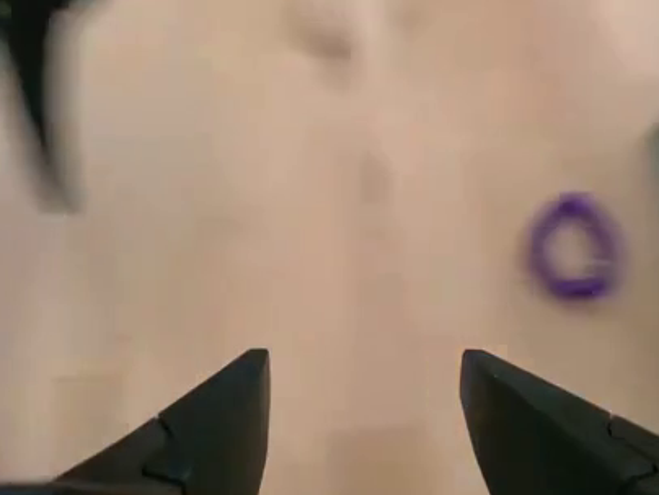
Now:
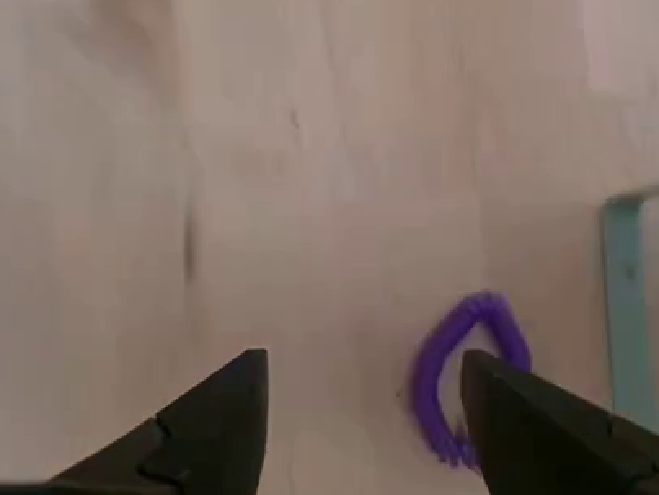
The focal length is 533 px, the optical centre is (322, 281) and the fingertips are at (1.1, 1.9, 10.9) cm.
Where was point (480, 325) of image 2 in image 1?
[571, 211]
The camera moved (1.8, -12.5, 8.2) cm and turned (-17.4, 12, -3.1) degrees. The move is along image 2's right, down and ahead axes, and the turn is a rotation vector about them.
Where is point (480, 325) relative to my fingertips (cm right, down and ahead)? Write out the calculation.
Match in image 1: (571, 211)
Lens distortion: small
Corrected for the turn = (571, 211) rotated by (17.4, -12, 3.1) degrees = (467, 57)
Shift in y = 57 - 325 = -268 px
Pixels from centre = 57 - 281 = -224 px
Depth = (focal length · move down - pixels from centre · move ahead) / shift = (533 · (-12.5) - (-224) · 8.2) / (-268) = (-6662.5 - (-1836.8)) / (-268) = -4825.7 / (-268) = 18.0 cm
Right of the camera = (x - centre x) · depth / focal length = (480 - 322) · 18.0 / 533 = 5.3 cm
Down from the camera = (y - centre y) · depth / focal length = (325 - 281) · 18.0 / 533 = 1.5 cm
Offset = (right, down, depth) - fingertips = (5.3, 1.5, 18.0) - (1.1, 1.9, 10.9) = (4.2, -0.4, 7.1) cm
Would closing now pinch that exact spot? no
